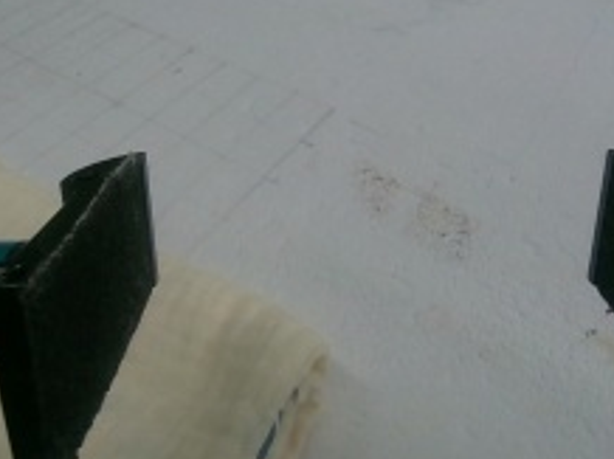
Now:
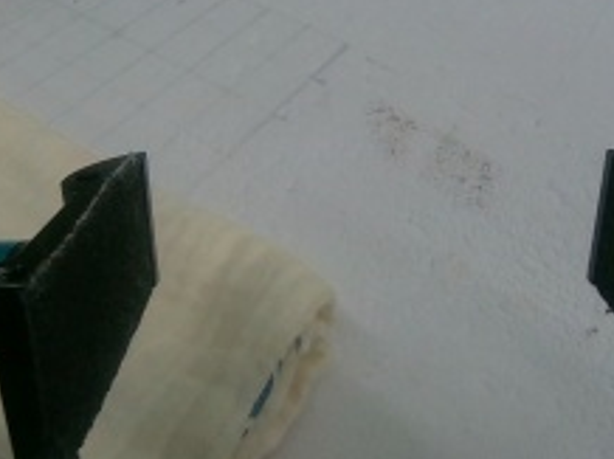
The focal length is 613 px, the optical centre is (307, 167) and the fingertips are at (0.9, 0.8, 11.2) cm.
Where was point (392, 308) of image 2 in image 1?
[381, 358]
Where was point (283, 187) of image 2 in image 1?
[277, 246]
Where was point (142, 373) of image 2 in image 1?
[155, 427]
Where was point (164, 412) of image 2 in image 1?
out of view
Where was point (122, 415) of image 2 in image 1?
out of view
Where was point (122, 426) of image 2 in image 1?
out of view
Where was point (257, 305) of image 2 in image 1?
[258, 359]
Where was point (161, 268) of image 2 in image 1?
[166, 326]
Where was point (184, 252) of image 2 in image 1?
[188, 311]
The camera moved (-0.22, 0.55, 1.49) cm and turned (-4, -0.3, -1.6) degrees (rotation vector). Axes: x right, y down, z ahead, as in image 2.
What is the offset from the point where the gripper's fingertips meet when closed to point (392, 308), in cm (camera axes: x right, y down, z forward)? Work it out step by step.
Same point in image 1: (381, 358)
Lens distortion: small
Corrected for the turn = (381, 358) rotated by (4, 0.3, 1.6) degrees = (378, 314)
Shift in x = 378 - 392 = -14 px
Pixels from centre = 378 - 307 = 71 px
Depth = (focal length * move right - pixels from centre * move ahead) / shift = (613 * (-0.22) - 71 * 1.49) / (-14) = (-134.86 - 105.79) / (-14) = -240.65 / (-14) = 17.2 cm
Right of the camera = (x - centre x) * depth / focal length = (392 - 307) * 17.2 / 613 = 2.4 cm
Down from the camera = (y - centre y) * depth / focal length = (308 - 167) * 17.2 / 613 = 4.0 cm
Offset = (right, down, depth) - fingertips = (2.4, 4.0, 17.2) - (0.9, 0.8, 11.2) = (1.5, 3.2, 6.0) cm
Between the fingers? no
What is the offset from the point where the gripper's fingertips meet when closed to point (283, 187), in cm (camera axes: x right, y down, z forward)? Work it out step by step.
Same point in image 1: (277, 246)
Lens distortion: small
Corrected for the turn = (277, 246) rotated by (4, 0.3, 1.6) degrees = (279, 202)
Shift in y = 202 - 187 = 15 px
Pixels from centre = 202 - 167 = 35 px
Depth = (focal length * move down - pixels from centre * move ahead) / shift = (613 * 0.55 - 35 * 1.49) / 15 = (337.15 - 52.15) / 15 = 285 / 15 = 19.0 cm
Right of the camera = (x - centre x) * depth / focal length = (283 - 307) * 19.0 / 613 = -0.7 cm
Down from the camera = (y - centre y) * depth / focal length = (187 - 167) * 19.0 / 613 = 0.6 cm
Offset = (right, down, depth) - fingertips = (-0.7, 0.6, 19.0) - (0.9, 0.8, 11.2) = (-1.6, -0.2, 7.8) cm
Between the fingers? no
